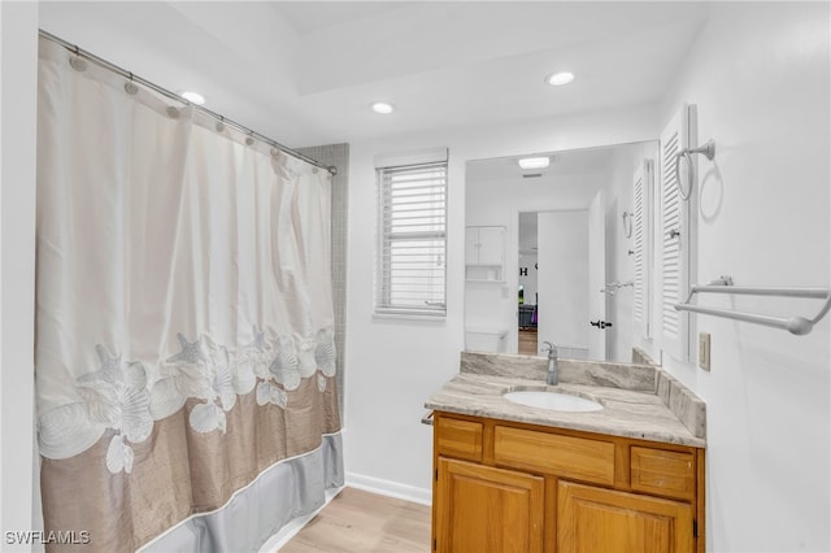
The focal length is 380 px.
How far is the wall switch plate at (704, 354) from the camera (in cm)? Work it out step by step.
Endpoints: (704, 332), (704, 371)
True size ≈ 12.8 cm
Size in pixels = 371 - 332 = 39 px
Distance from the camera = focal length * true size / size in pixels = 380 * 12.8 / 39 = 124.7 cm
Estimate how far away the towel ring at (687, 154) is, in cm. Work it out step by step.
Endpoints: (713, 140), (679, 192)
True size ≈ 20.6 cm
Size in pixels = sqrt((713 - 679)^2 + (192 - 140)^2) = 62 px
Distance from the camera = focal length * true size / size in pixels = 380 * 20.6 / 62 = 126.3 cm
